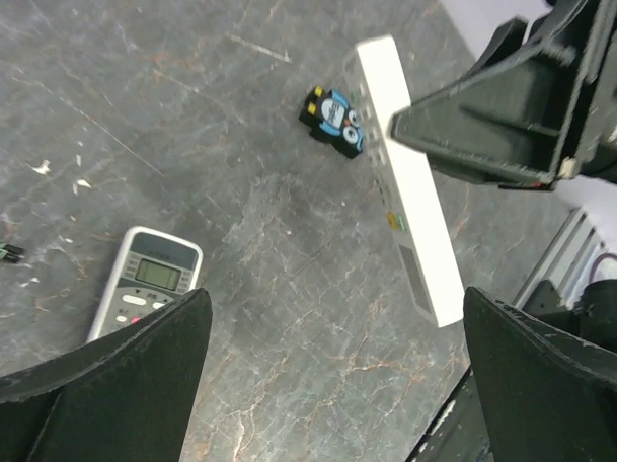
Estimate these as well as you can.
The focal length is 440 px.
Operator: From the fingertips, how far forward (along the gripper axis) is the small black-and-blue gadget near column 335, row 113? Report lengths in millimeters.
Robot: Around 295 millimeters to go.
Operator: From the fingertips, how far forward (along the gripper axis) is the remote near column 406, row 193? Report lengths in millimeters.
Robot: Around 77 millimeters to go.
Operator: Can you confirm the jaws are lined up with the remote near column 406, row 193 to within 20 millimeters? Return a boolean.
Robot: False
